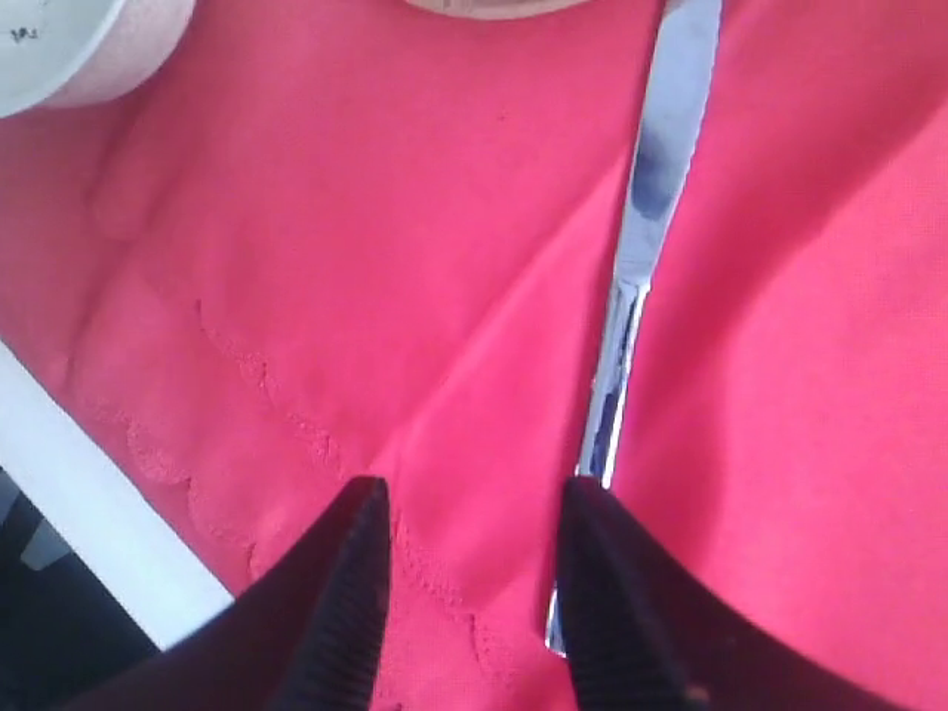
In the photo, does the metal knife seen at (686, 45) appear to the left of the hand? No.
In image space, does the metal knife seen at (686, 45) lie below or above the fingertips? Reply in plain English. In the image, the metal knife seen at (686, 45) is above the fingertips.
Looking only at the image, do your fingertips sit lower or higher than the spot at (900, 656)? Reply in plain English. In the image, the fingertips appear higher than the spot at (900, 656).
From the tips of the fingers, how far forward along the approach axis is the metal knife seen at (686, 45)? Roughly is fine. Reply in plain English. The metal knife seen at (686, 45): 0.12 m.
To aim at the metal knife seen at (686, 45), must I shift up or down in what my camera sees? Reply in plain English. Camera frame says up.
